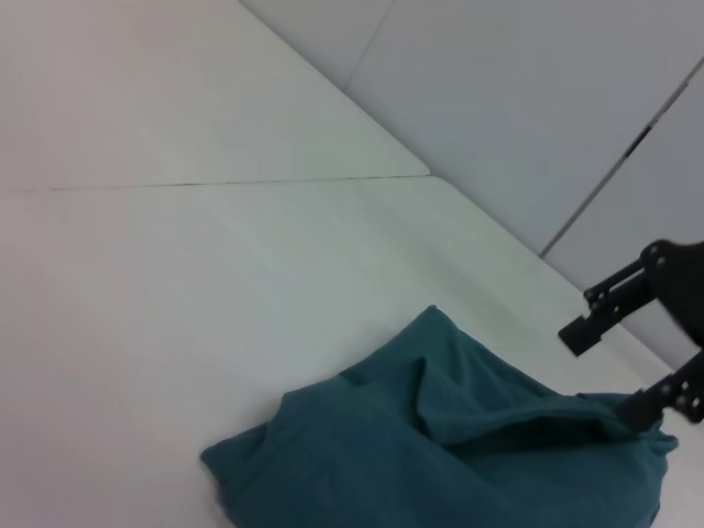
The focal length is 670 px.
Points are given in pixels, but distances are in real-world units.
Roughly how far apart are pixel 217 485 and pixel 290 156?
17.04 inches

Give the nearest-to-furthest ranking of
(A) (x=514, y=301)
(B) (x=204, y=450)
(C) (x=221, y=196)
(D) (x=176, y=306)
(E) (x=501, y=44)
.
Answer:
1. (B) (x=204, y=450)
2. (D) (x=176, y=306)
3. (C) (x=221, y=196)
4. (A) (x=514, y=301)
5. (E) (x=501, y=44)

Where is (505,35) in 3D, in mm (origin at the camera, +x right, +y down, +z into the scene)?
(200, -291, 844)

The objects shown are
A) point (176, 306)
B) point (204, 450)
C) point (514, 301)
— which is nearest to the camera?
point (204, 450)

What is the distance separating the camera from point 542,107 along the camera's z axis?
2.729 ft

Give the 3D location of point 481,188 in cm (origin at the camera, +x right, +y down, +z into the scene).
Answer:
(18.2, -10.6, 89.8)

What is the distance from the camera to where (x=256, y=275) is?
0.491 m

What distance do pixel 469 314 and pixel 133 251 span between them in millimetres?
318

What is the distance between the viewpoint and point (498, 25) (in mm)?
846

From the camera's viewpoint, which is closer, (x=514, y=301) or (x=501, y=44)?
(x=514, y=301)

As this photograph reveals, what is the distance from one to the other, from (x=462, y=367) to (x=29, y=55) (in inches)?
17.50

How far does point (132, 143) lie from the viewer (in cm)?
54.9

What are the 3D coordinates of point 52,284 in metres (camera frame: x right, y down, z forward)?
(-0.164, 0.009, 0.378)

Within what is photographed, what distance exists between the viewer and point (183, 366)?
379 mm

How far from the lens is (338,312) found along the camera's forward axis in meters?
0.508

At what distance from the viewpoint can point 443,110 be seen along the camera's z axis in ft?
2.988

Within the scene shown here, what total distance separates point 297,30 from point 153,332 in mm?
756

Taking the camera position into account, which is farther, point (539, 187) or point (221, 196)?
point (539, 187)

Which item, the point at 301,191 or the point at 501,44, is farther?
the point at 501,44

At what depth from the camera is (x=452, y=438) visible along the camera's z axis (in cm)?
41.9

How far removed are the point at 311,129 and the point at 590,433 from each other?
48.9 cm

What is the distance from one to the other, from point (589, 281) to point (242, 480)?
0.621 meters

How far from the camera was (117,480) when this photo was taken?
0.993ft
